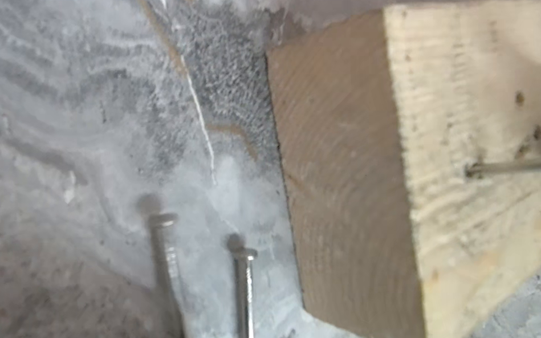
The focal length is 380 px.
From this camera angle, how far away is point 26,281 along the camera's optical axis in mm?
73

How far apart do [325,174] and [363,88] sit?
0.96 inches

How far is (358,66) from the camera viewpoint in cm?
9.3

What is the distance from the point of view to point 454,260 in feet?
0.344

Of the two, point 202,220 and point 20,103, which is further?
point 202,220

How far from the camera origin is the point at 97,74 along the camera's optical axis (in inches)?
3.25

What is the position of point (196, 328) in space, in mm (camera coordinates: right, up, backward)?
(-20, -40, -102)

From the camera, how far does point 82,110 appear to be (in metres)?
0.080

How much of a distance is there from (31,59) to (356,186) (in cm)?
8.0

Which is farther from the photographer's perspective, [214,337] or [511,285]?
[511,285]

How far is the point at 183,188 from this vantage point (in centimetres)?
9.9

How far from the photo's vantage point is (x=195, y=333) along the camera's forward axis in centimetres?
10.2

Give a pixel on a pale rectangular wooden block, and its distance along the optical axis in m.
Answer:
[356, 186], 0.100 m

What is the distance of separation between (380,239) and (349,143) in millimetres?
22

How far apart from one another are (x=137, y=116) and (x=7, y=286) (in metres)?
0.045

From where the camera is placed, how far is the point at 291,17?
0.123 meters

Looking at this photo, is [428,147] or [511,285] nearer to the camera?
[428,147]

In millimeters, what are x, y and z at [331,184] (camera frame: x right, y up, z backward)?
(15, -4, -106)

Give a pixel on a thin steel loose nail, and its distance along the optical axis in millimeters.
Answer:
(169, 258), 96 millimeters
